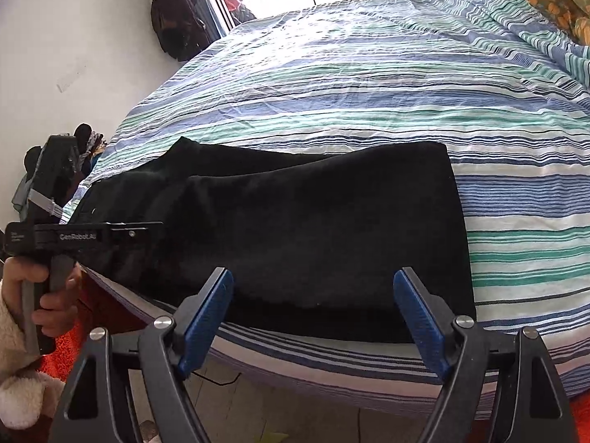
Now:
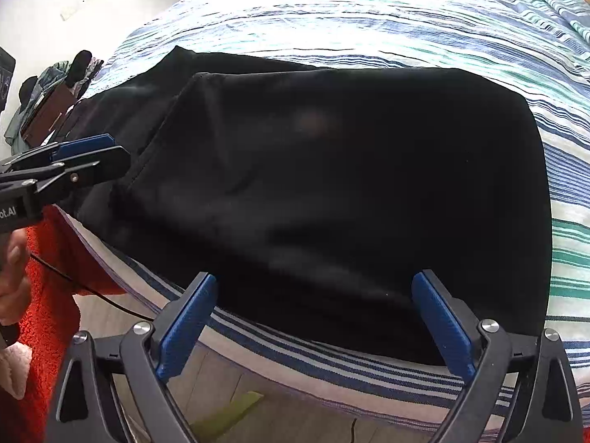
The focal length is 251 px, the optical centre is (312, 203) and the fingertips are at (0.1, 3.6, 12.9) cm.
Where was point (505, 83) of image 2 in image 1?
[444, 131]
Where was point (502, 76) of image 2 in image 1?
[442, 125]
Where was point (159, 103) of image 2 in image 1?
[176, 186]
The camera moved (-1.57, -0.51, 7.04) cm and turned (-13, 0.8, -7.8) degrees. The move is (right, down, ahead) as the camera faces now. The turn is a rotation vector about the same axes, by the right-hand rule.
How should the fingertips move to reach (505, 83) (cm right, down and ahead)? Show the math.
Match in image 1: (444, 131)
Lens distortion: too large to triangulate
Depth ≈ 16.6 cm
Right of the camera ≈ 18.5 cm
Down from the camera ≈ -11.4 cm
From the fingertips = (right, down, depth) - fingertips = (18.5, -11.4, 16.6) - (0.1, 3.6, 12.9) = (18.4, -15.0, 3.7) cm
Between the fingers? no
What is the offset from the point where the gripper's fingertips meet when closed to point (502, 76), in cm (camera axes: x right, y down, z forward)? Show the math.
Match in image 1: (442, 125)
Lens distortion: too large to triangulate
Depth ≈ 17.4 cm
Right of the camera ≈ 19.1 cm
Down from the camera ≈ -12.7 cm
From the fingertips = (right, down, depth) - fingertips = (19.1, -12.7, 17.4) - (0.1, 3.6, 12.9) = (19.0, -16.3, 4.5) cm
Between the fingers? no
